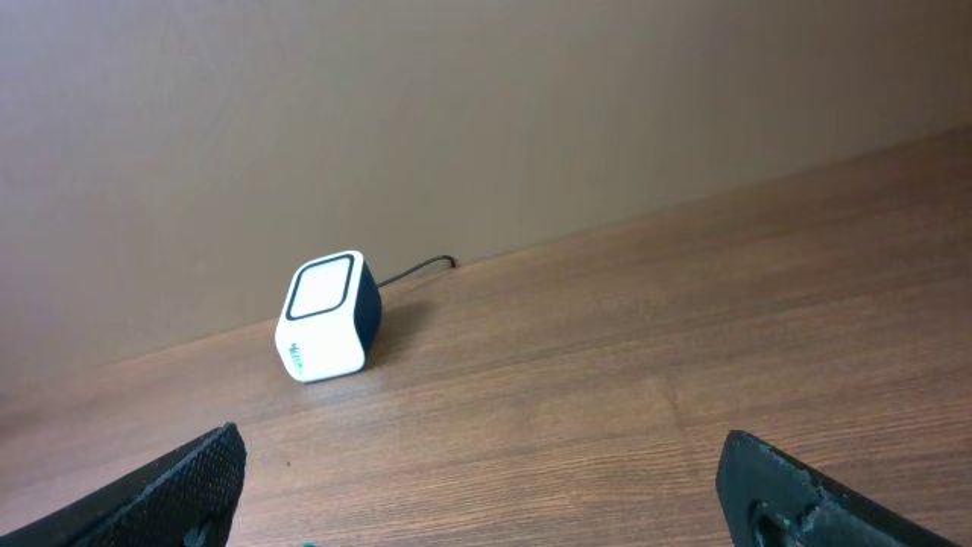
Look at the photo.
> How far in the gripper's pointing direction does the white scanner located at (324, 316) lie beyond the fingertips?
about 35.3 cm
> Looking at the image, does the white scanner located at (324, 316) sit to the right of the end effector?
no
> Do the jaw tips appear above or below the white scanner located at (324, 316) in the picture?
below
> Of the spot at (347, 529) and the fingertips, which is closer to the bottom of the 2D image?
the spot at (347, 529)
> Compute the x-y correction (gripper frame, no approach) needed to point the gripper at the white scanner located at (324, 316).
left: 15.9 cm, then down: 17.3 cm
